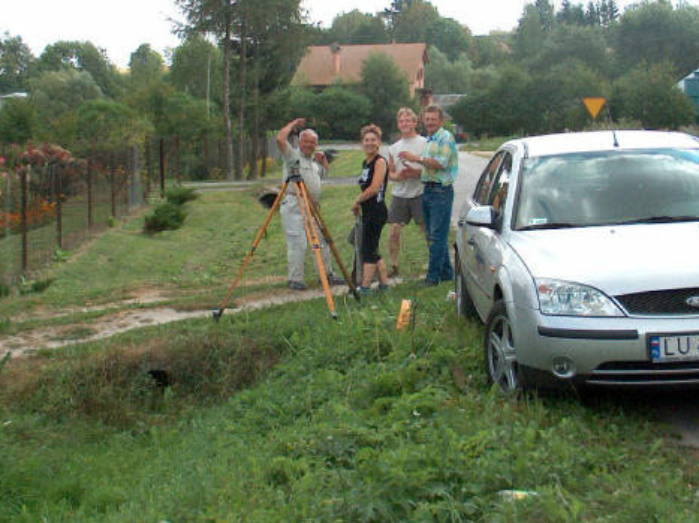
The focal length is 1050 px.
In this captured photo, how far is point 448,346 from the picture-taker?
7.27m

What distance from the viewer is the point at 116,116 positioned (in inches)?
1534

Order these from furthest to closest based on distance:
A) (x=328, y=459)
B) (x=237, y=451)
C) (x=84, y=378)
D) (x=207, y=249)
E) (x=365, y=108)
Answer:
(x=365, y=108)
(x=207, y=249)
(x=84, y=378)
(x=237, y=451)
(x=328, y=459)

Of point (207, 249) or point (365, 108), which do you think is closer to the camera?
point (207, 249)

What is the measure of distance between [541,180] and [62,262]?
34.1 feet

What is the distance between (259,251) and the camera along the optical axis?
1814 cm

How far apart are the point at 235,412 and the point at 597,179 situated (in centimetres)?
308

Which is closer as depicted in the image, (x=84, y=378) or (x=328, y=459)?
(x=328, y=459)

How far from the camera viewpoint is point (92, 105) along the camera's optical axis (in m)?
41.7

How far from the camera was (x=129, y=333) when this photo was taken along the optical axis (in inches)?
397

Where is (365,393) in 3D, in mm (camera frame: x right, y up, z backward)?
(102, -817, -6514)

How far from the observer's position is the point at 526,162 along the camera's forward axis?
7.37 metres

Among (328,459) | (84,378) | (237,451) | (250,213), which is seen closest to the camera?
(328,459)

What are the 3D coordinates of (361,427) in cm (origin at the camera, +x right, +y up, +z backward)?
(6, -88, -556)

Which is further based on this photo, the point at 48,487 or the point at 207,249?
the point at 207,249

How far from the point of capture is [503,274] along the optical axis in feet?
20.6

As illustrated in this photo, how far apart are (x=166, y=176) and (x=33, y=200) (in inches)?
665

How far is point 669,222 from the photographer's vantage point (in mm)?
6473

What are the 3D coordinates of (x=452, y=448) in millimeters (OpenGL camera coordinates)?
(475, -860, -4826)

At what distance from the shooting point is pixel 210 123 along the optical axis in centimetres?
4372

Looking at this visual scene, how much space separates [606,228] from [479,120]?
244 feet

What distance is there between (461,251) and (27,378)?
374 cm

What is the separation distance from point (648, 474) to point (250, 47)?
39344 millimetres
